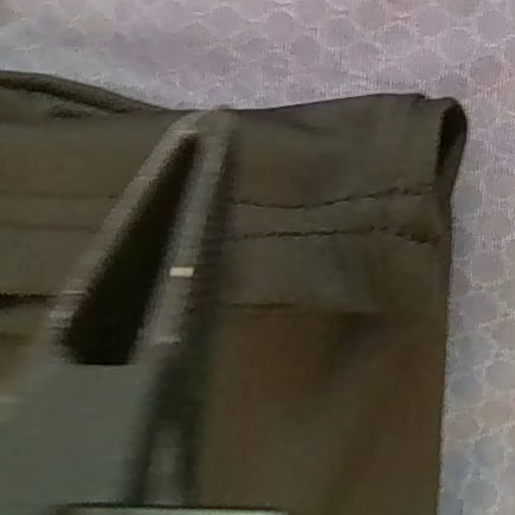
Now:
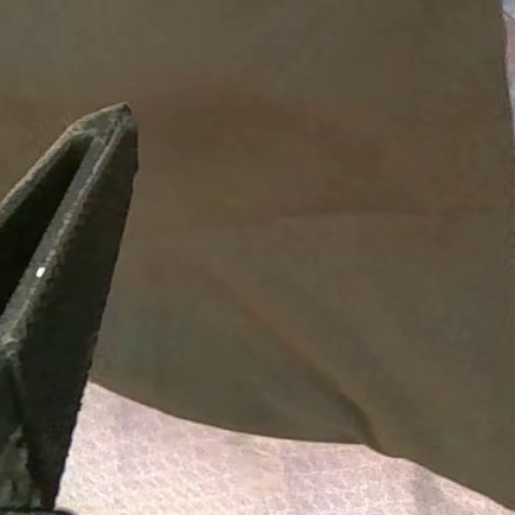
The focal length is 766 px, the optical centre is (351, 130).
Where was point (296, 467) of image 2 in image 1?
out of view
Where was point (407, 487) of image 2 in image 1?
out of view
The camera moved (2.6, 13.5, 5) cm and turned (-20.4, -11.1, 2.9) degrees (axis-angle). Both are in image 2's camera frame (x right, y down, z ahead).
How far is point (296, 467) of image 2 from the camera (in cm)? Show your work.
Same point in image 1: out of view, so can't triangulate
Depth by eye ≈ 25.5 cm
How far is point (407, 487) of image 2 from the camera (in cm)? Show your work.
Same point in image 1: out of view, so can't triangulate
Depth by eye ≈ 23.8 cm
